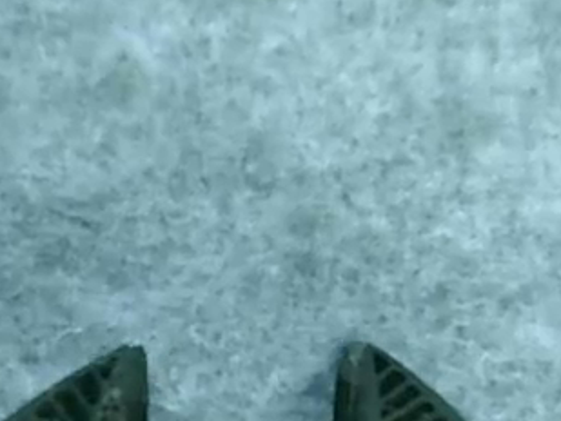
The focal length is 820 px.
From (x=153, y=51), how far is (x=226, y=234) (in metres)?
0.031

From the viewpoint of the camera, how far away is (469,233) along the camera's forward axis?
0.133 m

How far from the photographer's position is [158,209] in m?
0.127

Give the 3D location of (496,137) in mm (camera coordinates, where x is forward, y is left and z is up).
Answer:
(135, -34, 12)

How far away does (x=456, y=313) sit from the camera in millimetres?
133

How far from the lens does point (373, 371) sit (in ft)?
0.380

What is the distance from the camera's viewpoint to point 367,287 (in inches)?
5.17

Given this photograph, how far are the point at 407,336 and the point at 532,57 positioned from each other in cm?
5.0

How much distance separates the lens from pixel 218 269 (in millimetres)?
128

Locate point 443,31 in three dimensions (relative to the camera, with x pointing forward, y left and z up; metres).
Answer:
(0.134, -0.026, 0.029)

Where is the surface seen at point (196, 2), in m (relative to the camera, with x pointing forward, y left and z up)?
(0.128, 0.013, 0.033)

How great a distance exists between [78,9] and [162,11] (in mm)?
13

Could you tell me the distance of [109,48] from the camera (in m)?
0.126

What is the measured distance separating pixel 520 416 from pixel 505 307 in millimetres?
17

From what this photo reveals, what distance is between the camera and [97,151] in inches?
4.98

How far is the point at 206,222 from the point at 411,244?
0.033 metres

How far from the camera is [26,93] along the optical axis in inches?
4.95

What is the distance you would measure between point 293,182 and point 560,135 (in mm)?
45
